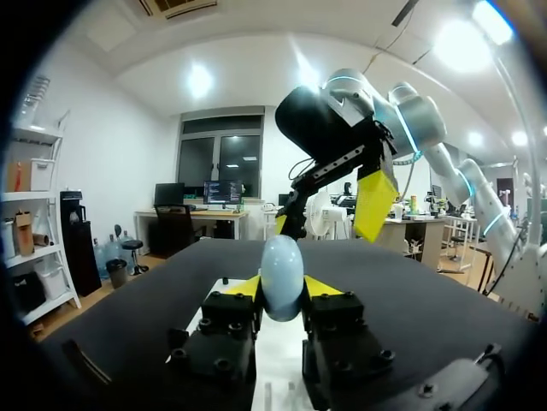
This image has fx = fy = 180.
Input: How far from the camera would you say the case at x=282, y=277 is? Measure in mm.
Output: approx. 95 mm
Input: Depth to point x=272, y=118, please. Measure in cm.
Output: approx. 265.8 cm
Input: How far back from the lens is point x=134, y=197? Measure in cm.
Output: approx. 187.1 cm
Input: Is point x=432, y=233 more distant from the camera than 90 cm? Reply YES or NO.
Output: YES
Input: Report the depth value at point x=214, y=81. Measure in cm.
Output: approx. 181.2 cm
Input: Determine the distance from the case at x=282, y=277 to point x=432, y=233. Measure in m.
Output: approx. 1.920 m
